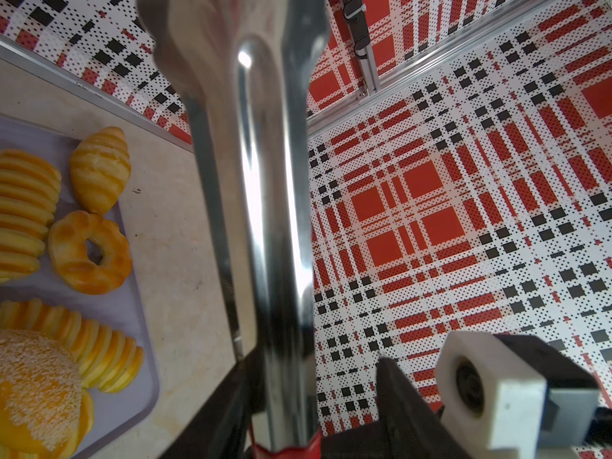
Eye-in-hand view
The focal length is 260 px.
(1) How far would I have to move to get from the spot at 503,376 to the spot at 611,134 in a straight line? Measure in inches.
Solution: 27.5
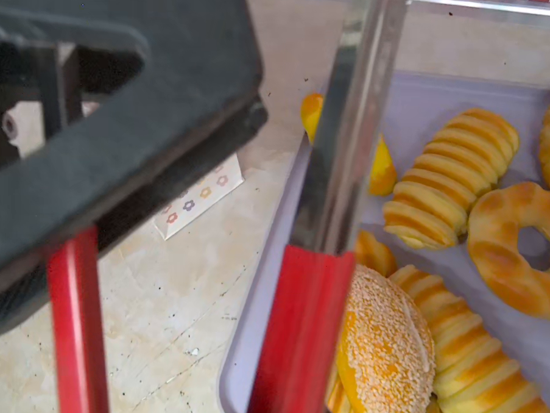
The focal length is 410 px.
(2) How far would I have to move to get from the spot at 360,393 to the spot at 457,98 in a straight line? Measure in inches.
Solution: 12.4
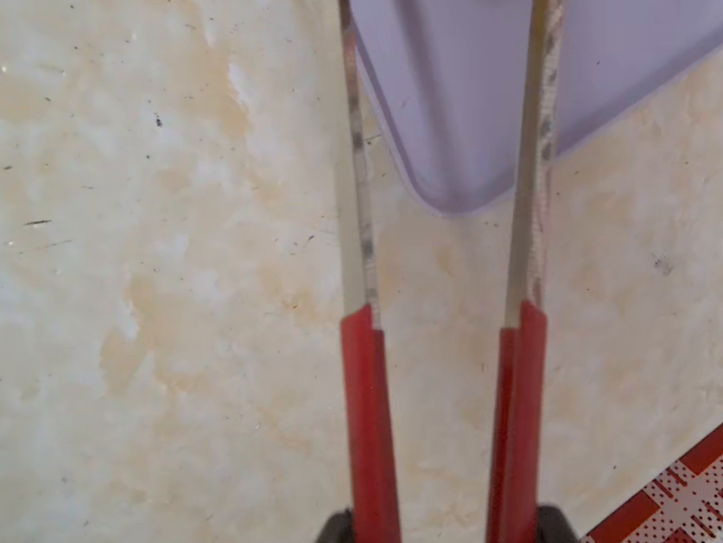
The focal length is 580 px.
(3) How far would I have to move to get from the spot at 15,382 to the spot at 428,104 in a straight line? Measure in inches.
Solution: 7.3
